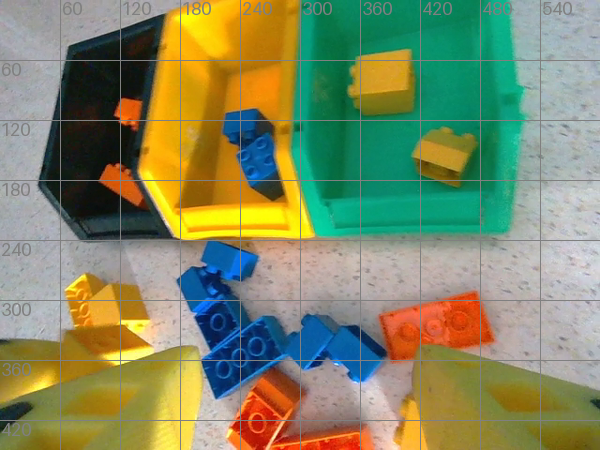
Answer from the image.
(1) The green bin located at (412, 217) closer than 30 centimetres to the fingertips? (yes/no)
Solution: Yes.
